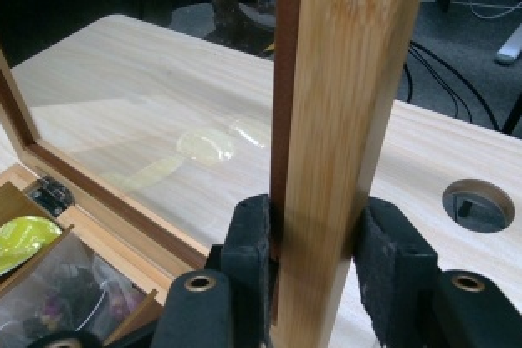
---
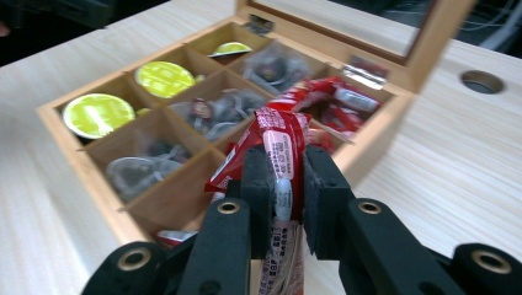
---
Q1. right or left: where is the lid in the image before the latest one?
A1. Left

